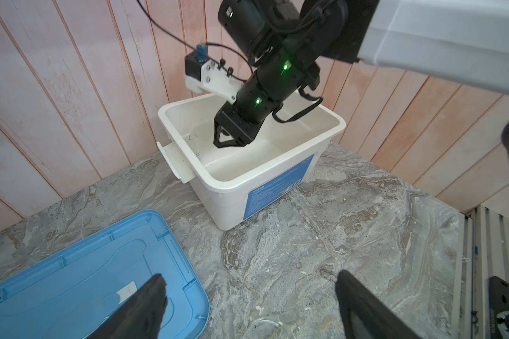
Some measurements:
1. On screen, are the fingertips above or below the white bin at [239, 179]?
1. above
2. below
2
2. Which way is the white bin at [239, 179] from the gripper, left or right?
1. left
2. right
1
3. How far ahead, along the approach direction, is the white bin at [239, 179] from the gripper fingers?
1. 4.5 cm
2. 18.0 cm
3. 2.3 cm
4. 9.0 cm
2
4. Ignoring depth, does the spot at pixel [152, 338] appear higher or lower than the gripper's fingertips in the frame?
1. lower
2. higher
1
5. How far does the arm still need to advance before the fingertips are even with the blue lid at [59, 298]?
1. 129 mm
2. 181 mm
1
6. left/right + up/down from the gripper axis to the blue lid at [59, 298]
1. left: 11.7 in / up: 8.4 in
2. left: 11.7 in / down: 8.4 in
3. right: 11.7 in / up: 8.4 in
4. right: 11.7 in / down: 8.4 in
2
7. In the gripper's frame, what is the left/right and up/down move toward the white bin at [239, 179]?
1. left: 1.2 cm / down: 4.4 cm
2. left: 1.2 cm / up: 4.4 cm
1
